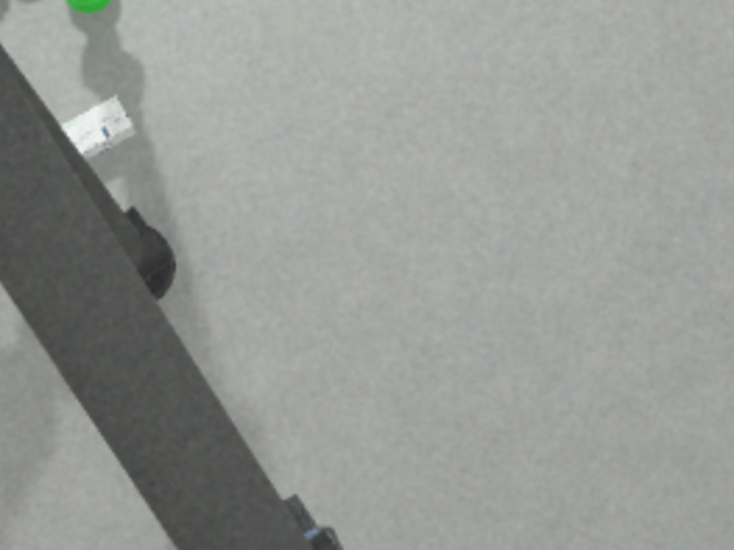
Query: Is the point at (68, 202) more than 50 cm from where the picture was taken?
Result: No.
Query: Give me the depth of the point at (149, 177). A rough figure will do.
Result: 112 cm.
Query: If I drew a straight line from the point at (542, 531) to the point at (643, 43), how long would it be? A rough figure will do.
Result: 60 cm.
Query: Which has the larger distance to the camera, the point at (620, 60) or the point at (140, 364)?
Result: The point at (620, 60).
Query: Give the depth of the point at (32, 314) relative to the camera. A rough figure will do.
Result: 42 cm.
